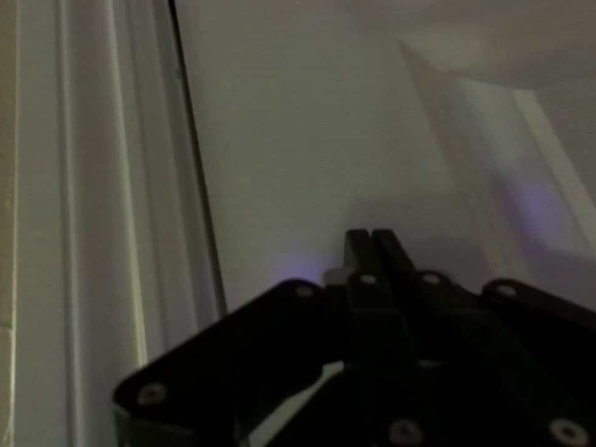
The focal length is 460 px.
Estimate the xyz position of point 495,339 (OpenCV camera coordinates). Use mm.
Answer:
(42, 25, 98)

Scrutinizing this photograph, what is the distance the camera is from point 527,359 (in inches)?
3.62

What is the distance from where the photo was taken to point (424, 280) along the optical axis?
0.441 ft

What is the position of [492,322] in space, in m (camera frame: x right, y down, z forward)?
(0.044, 0.022, 0.104)

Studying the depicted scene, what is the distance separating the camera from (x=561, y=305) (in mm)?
117

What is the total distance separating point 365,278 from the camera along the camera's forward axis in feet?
0.440

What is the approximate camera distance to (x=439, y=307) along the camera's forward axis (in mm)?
119

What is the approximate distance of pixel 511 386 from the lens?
0.268ft

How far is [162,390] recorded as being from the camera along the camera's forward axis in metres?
0.089

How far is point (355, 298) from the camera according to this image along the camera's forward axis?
12.3 cm

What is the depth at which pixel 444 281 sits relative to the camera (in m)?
0.131

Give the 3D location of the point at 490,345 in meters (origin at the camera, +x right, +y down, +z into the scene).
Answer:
(0.040, 0.025, 0.095)
